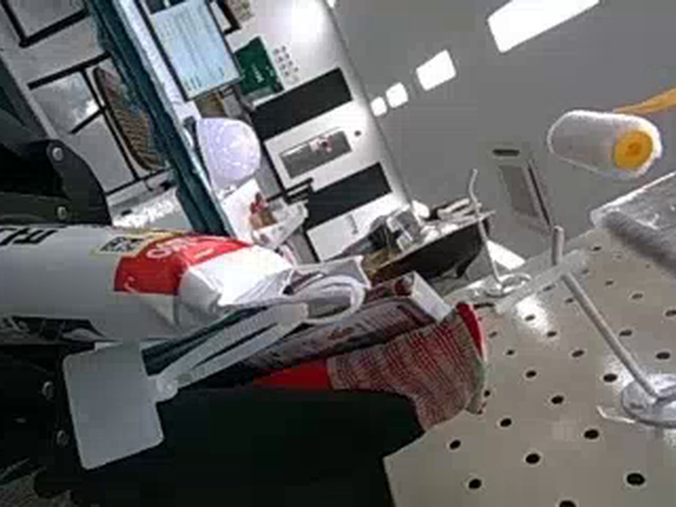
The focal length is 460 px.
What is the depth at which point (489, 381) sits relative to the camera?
11.00 inches

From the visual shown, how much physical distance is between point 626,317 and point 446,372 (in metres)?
0.179

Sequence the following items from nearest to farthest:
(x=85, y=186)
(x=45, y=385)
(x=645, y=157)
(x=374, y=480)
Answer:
(x=45, y=385)
(x=85, y=186)
(x=374, y=480)
(x=645, y=157)

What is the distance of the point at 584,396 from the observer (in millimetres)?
237

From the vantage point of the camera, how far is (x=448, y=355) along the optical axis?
161 millimetres

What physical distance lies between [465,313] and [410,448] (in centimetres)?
13.1

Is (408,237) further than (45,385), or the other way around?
(408,237)

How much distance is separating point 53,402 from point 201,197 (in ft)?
0.262

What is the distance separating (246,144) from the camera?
1.534 meters

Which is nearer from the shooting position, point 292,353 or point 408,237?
point 292,353

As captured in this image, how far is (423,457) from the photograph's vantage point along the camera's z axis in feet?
0.802

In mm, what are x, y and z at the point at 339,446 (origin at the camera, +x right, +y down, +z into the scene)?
(0, 67, 160)

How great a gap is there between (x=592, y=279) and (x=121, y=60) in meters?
0.327

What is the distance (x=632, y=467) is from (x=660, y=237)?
0.313 feet

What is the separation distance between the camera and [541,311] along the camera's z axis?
12.79 inches

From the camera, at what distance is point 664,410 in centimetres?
20.6

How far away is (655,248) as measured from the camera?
0.172m

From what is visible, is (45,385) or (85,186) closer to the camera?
(45,385)

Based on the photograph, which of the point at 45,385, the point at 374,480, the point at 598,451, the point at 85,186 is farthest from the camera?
the point at 374,480

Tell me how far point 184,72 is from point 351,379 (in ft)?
5.262

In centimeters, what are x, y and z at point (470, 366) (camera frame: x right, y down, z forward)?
(4.6, 4.0, 16.2)

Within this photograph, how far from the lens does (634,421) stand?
0.688ft

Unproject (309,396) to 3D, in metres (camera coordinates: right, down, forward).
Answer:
(-0.010, 0.050, 0.161)
